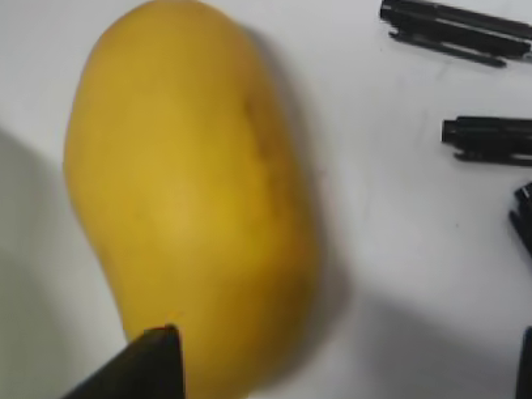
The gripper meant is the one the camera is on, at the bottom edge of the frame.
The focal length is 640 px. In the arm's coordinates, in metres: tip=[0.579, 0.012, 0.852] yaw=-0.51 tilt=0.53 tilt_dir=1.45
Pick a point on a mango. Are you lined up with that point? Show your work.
Mango: pixel (190, 186)
Spot straight below the gripper: (399, 348)
Error right in the picture ≈ -0.046 m
Error up in the picture ≈ 0.044 m
Picture right, in the arm's axes = (cos(yaw), sin(yaw)) = (cos(-0.51), sin(-0.51)) = (0.873, -0.488)
Picture up, in the arm's axes = (-sin(yaw), cos(yaw)) = (0.488, 0.873)
Move = error right × picture right + error up × picture up = -0.046 × (0.873, -0.488) + 0.044 × (0.488, 0.873) = (-0.019, 0.061) m
Target = tip + move = (0.579, 0.012) + (-0.019, 0.061) = (0.560, 0.073) m
Length of the move = √((-0.019)² + 0.061²) = 0.064 m
Lined up (within 0.02 m)? 0.064 ≥ 0.02, so no
